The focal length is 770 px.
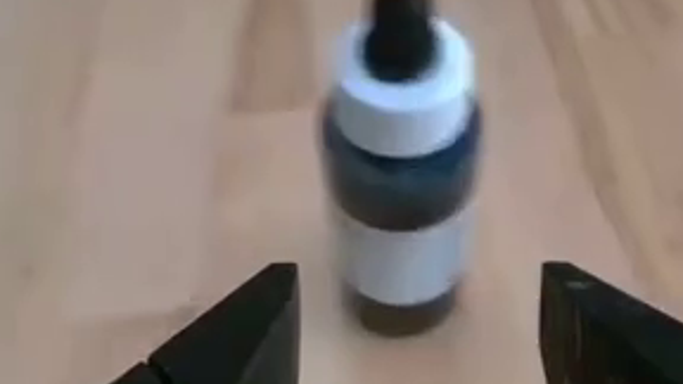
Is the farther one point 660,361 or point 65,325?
point 65,325

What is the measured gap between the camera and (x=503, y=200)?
0.787 feet

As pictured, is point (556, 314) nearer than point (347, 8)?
Yes

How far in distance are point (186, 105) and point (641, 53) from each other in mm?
163

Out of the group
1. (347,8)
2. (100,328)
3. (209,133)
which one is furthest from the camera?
(347,8)

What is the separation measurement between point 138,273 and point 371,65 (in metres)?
0.124

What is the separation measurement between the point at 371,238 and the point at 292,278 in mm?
73

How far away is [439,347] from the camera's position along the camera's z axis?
0.707 feet

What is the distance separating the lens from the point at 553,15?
0.928 ft

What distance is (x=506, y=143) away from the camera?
25.2cm

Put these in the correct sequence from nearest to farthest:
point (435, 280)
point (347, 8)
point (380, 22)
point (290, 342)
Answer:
point (290, 342)
point (380, 22)
point (435, 280)
point (347, 8)

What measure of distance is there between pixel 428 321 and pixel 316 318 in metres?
0.032

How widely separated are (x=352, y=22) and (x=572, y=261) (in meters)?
0.122

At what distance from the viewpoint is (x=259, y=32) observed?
28.8 cm

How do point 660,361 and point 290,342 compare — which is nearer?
point 660,361

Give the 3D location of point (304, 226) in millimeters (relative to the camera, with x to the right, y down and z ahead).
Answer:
(-11, 10, 240)

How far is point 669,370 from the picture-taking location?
2.82 inches

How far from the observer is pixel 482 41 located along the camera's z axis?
0.910ft

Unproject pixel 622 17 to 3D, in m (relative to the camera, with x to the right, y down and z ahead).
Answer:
(0.104, -0.065, 0.280)

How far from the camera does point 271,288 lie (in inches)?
3.78

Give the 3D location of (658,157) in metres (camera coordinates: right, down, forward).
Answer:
(0.102, -0.011, 0.245)

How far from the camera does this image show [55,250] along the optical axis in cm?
24.1
